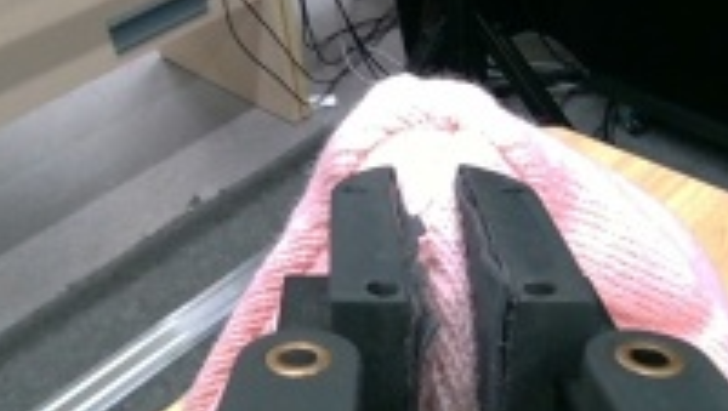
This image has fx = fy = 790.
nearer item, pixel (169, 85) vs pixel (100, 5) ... pixel (100, 5)
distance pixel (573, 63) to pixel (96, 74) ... 0.99 m
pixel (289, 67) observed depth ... 1.77 m
